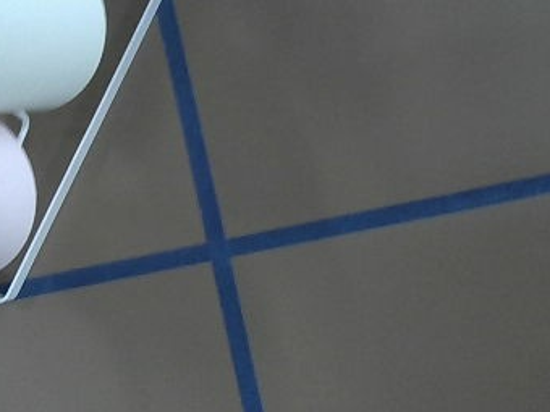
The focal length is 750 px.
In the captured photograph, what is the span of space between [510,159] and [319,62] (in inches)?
4.15

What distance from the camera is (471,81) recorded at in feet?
1.273

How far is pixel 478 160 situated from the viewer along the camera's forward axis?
385 mm

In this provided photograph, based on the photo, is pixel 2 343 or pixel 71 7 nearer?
pixel 71 7

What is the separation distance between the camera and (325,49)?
38.9cm

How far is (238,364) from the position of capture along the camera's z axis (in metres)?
0.378

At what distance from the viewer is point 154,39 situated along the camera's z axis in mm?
388

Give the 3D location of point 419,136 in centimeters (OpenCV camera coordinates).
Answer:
(7.1, -3.5, 38.6)

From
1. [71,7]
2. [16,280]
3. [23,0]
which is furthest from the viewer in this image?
[16,280]

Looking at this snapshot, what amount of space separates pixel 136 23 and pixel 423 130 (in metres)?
0.156

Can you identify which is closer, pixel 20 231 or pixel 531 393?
pixel 20 231

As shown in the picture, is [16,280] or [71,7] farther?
[16,280]

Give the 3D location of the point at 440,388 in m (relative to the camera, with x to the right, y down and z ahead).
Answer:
(0.080, 0.089, 0.378)

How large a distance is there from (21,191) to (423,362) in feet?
0.693

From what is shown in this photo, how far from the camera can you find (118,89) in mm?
385

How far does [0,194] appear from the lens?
10.71 inches

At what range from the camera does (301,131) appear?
0.386 m

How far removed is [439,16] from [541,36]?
0.050 m

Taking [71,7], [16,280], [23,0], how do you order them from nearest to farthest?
[23,0] → [71,7] → [16,280]

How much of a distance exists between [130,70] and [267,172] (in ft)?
0.293

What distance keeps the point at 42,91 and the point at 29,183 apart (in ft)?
0.123

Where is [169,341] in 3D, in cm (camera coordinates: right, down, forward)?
(-5.4, 6.9, 37.8)

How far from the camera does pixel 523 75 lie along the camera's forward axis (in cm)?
38.8
